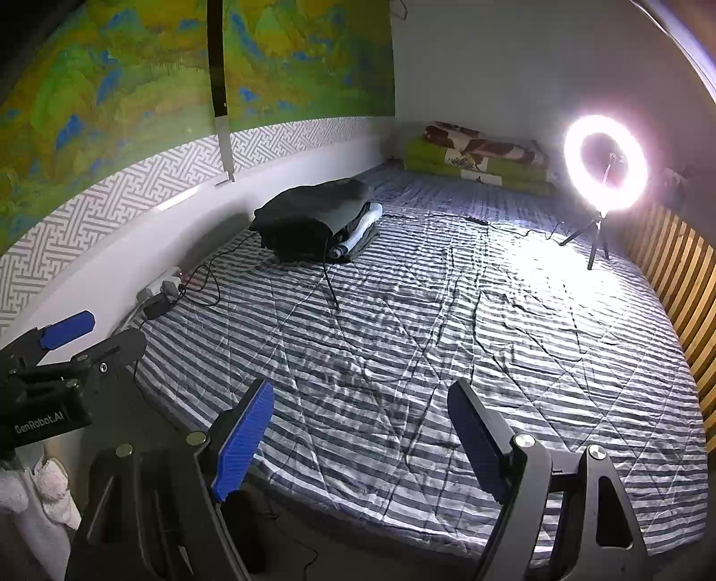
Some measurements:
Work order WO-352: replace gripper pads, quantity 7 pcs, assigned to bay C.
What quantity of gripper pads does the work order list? 7 pcs
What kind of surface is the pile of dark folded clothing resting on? A bed with a striped sheet
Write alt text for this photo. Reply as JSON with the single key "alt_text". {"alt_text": "A bedroom seen from a robot gripper's camera, with folded dark fabric and a glowing light on the bed."}
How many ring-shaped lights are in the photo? Just one
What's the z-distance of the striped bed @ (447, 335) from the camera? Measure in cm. The camera is 46.3 centimeters from the striped bed @ (447, 335).
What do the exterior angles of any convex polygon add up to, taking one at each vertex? They add up to 360 degrees.
